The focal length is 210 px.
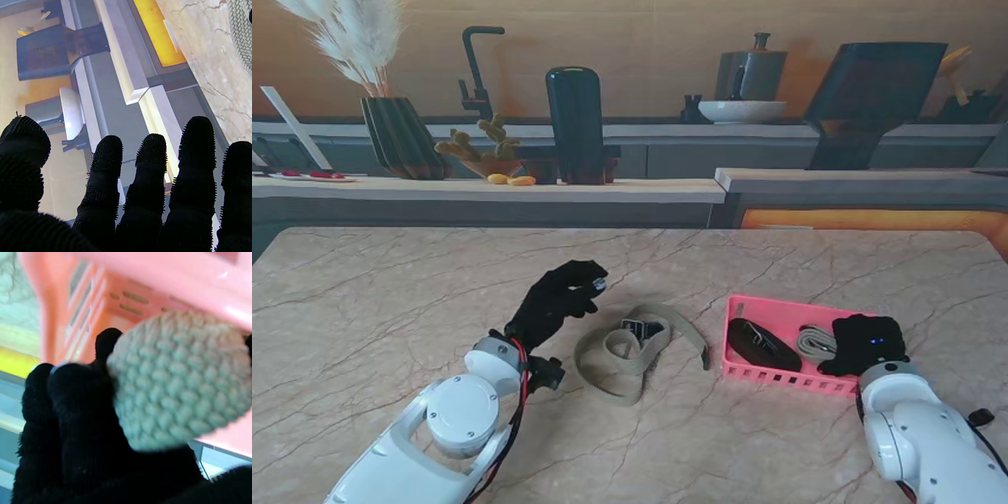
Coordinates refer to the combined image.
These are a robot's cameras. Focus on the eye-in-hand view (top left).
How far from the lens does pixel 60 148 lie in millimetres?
456

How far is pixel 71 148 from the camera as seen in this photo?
454 mm

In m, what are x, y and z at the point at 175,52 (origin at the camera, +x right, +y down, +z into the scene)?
(0.131, -0.194, 0.554)

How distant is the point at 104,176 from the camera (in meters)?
0.126

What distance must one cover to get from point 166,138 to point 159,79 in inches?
6.27

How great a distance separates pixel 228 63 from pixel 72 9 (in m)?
0.528

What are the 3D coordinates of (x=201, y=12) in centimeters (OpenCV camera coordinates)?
(13.4, -20.0, 37.2)

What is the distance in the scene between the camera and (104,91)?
51.5 centimetres

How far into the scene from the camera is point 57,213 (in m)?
0.394

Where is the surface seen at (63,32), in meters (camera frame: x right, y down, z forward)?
(-0.179, -0.267, 0.618)

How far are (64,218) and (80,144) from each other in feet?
0.497

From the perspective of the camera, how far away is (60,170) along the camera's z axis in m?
0.433

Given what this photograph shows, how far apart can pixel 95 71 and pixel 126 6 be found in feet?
0.830

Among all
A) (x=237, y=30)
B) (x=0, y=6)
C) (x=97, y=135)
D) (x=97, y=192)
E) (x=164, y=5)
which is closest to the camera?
(x=97, y=192)

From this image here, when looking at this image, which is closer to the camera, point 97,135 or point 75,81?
point 97,135

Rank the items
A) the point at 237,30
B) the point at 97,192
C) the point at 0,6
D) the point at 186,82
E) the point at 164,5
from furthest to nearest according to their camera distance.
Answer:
the point at 0,6, the point at 164,5, the point at 186,82, the point at 237,30, the point at 97,192

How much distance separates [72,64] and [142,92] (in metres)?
0.205

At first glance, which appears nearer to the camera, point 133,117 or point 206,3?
point 206,3

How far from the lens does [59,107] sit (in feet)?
1.657

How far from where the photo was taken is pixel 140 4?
25.16 inches

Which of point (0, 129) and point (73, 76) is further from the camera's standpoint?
point (73, 76)

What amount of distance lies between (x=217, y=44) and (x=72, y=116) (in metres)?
0.333

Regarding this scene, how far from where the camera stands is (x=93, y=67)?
55.0 cm
